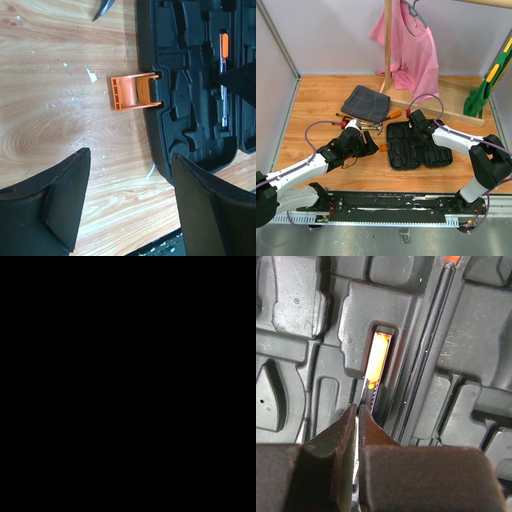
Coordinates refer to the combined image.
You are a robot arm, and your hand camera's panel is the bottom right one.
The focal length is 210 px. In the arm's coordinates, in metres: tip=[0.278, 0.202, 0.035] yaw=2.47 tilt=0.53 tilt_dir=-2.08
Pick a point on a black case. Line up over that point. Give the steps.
Black case: at (294, 315)
Spot straight below the gripper: (360, 401)
Gap right in the picture ≈ -0.037 m
Gap up in the picture ≈ 0.065 m
Picture right, in the arm's axes = (cos(yaw), sin(yaw)) = (cos(2.47), sin(2.47)) = (-0.783, 0.622)
Picture up, in the arm's axes = (-sin(yaw), cos(yaw)) = (-0.622, -0.783)
Move = gap right × picture right + gap up × picture up = -0.037 × (-0.783, 0.622) + 0.065 × (-0.622, -0.783) = (-0.011, -0.074) m
New position = tip + move = (0.278, 0.202) + (-0.011, -0.074) = (0.267, 0.128) m
Length of the move = √((-0.011)² + (-0.074)²) = 0.075 m
Already lined up (within 0.02 m)? 0.075 ≥ 0.02, so no
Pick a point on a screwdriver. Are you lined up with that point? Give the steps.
Screwdriver: at (376, 360)
Spot straight below the gripper: (360, 401)
Gap right in the picture ≈ 0.013 m
Gap up in the picture ≈ 0.038 m
Picture right, in the arm's axes = (cos(yaw), sin(yaw)) = (cos(2.47), sin(2.47)) = (-0.783, 0.622)
Picture up, in the arm's axes = (-sin(yaw), cos(yaw)) = (-0.622, -0.783)
Move = gap right × picture right + gap up × picture up = 0.013 × (-0.783, 0.622) + 0.038 × (-0.622, -0.783) = (-0.034, -0.022) m
New position = tip + move = (0.278, 0.202) + (-0.034, -0.022) = (0.244, 0.180) m
Length of the move = √((-0.034)² + (-0.022)²) = 0.040 m
Lined up (within 0.02 m)? 0.040 ≥ 0.02, so no
